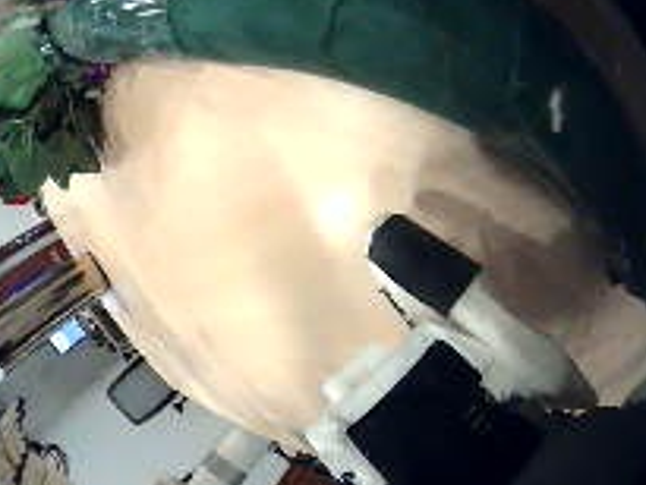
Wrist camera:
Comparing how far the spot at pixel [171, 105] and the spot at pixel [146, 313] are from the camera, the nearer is the spot at pixel [171, 105].
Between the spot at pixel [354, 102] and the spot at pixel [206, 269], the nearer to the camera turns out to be the spot at pixel [354, 102].
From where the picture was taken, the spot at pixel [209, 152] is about 4.2 inches away.
